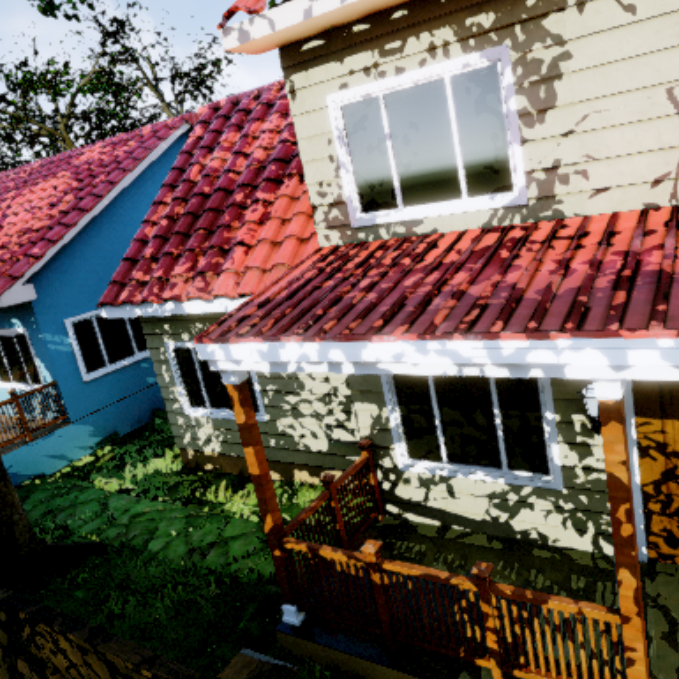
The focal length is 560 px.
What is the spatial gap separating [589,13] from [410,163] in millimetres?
2079

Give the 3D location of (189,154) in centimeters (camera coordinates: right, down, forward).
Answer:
(-284, -363, 1118)

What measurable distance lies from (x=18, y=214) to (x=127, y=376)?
5142 mm

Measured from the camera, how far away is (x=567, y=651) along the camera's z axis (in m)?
4.80

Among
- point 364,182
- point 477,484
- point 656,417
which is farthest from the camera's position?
point 477,484

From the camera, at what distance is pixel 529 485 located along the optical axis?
600 centimetres

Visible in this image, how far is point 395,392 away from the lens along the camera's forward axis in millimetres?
6685

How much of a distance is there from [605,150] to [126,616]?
744cm

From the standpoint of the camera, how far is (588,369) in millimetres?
3246

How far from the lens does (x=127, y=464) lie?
11.7 metres

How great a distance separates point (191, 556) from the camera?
27.1ft

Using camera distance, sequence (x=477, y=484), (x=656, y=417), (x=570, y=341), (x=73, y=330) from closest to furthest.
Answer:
(x=570, y=341), (x=656, y=417), (x=477, y=484), (x=73, y=330)

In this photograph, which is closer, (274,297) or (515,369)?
(515,369)

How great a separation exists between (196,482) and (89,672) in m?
7.17

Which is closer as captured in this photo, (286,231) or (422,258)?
(422,258)

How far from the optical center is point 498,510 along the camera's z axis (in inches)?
250

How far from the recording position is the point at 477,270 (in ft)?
14.5

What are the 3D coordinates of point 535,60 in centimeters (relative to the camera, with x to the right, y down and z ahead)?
(170, -241, 458)

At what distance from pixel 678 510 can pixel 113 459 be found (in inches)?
440

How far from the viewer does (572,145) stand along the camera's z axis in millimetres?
4632

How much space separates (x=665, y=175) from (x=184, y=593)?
22.8 ft

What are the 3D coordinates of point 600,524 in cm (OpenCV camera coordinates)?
(272, 191, 567)

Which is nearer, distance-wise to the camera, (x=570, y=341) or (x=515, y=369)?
(x=570, y=341)
